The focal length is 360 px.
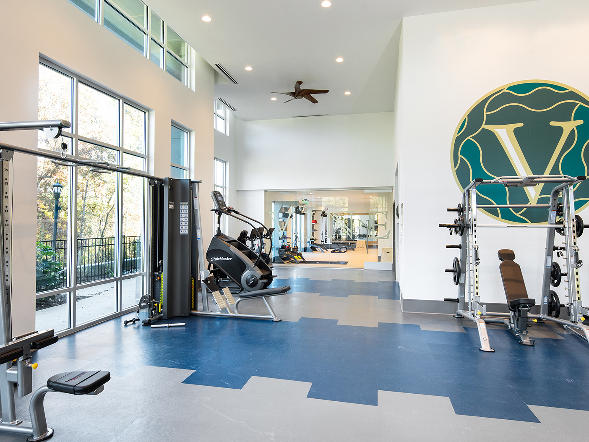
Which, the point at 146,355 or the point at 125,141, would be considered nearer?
the point at 146,355

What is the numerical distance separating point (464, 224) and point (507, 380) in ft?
6.58

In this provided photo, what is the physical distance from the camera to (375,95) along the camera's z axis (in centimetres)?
874

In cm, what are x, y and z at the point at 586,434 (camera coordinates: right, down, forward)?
(181, 132, 224)

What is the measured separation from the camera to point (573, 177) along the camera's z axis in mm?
4205

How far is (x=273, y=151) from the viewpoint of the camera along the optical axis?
10.7m

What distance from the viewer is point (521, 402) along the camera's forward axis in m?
2.64

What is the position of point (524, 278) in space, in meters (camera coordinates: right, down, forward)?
(3.29, 0.83, 5.18)

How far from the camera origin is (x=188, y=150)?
23.9 ft

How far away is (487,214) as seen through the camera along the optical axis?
5258 mm

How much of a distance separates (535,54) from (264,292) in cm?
509

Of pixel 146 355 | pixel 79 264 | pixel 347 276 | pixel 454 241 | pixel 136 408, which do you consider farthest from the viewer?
pixel 347 276

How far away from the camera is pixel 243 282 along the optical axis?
16.4 feet

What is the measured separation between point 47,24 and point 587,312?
21.9 feet

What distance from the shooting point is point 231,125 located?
10.5 metres

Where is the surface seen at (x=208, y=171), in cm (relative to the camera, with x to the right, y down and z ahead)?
(-190, -108, 790)

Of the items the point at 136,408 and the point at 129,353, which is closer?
the point at 136,408

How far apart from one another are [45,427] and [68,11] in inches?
172

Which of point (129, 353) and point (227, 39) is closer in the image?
point (129, 353)

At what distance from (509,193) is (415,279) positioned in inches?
71.6

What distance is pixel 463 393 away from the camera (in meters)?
2.76

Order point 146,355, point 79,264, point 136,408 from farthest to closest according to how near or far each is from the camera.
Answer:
1. point 79,264
2. point 146,355
3. point 136,408

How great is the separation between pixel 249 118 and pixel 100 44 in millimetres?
6065
